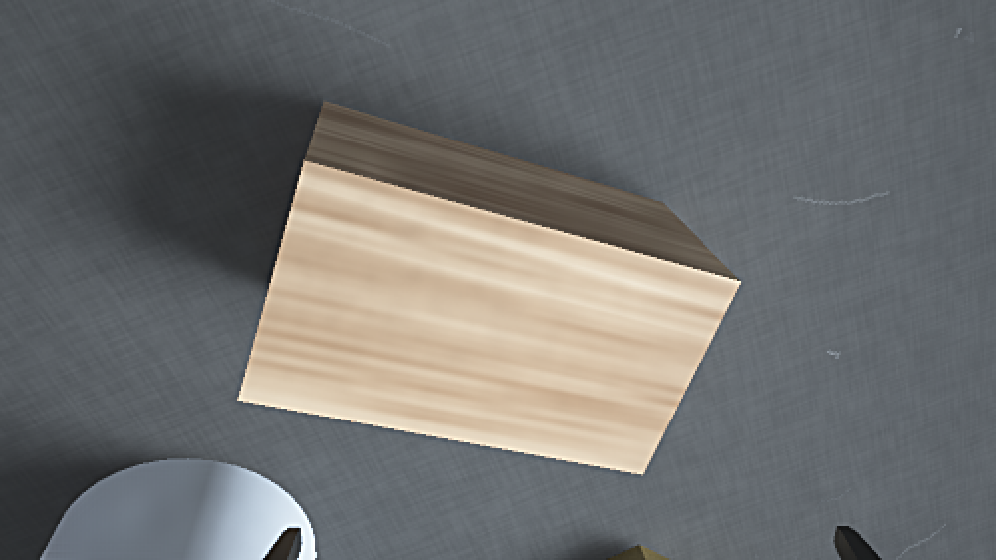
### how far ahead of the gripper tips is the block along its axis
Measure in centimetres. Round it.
4

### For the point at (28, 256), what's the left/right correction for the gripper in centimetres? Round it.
13 left

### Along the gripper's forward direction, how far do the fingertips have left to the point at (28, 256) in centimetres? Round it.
7

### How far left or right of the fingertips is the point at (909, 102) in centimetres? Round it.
10 right

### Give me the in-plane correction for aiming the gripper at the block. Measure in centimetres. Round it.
2 left / 2 up

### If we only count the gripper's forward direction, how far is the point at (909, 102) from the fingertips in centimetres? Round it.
11

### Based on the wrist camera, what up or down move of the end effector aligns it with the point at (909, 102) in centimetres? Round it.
5 up

